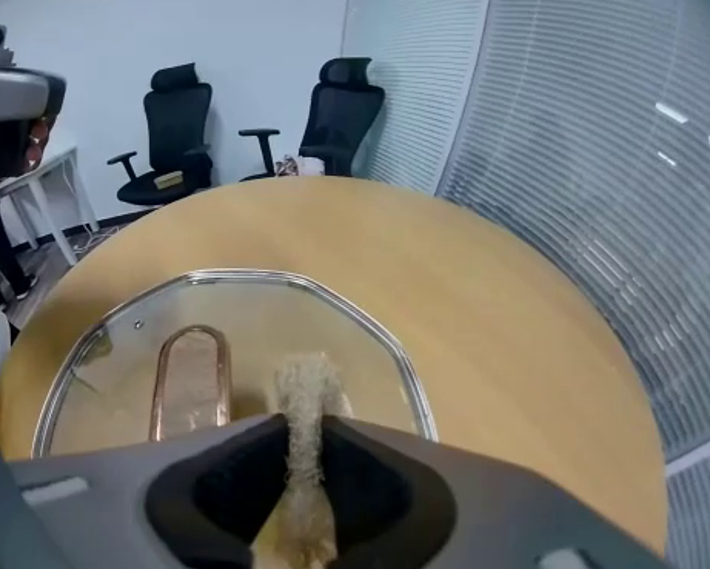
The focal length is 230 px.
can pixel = can not visible
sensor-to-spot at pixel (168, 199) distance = 99.6cm
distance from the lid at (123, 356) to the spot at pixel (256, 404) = 12.5cm
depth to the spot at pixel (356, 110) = 107.6cm
